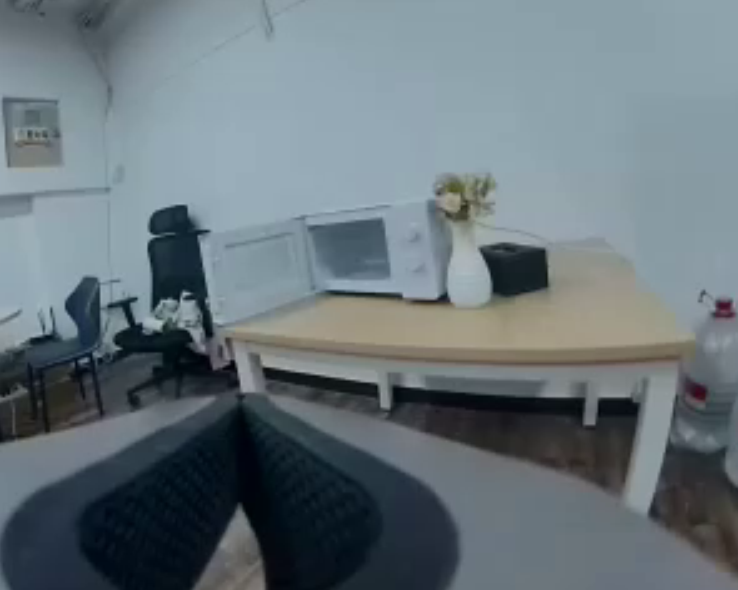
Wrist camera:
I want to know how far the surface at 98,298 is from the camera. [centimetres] 188.5
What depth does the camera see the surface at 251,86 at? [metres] 1.927
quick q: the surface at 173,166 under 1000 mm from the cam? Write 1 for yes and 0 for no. 0
